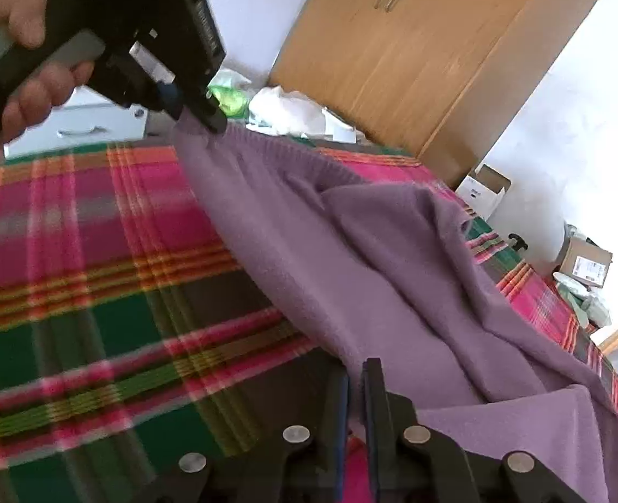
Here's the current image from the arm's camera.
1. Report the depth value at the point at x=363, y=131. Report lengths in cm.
approximately 105.3 cm
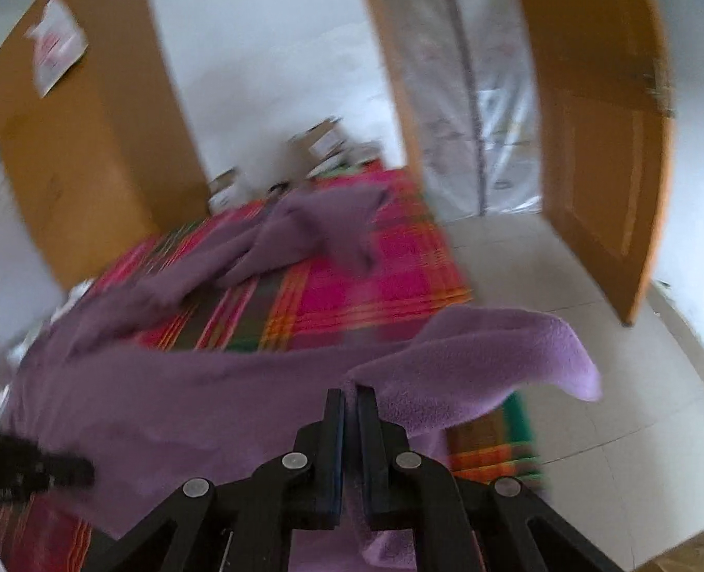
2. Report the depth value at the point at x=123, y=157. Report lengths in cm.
approximately 85.4 cm
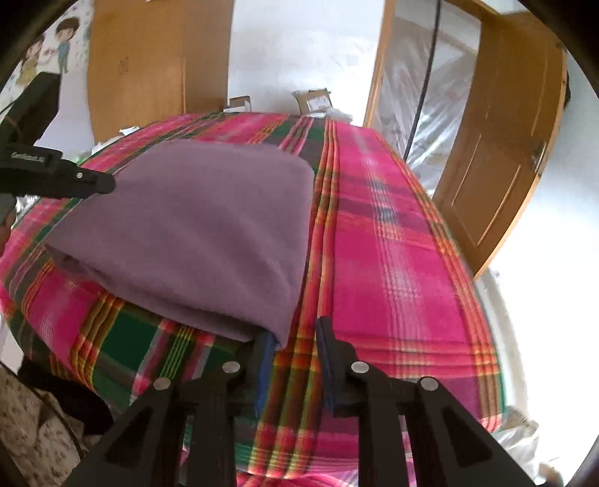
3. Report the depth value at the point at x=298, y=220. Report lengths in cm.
approximately 17.4 cm
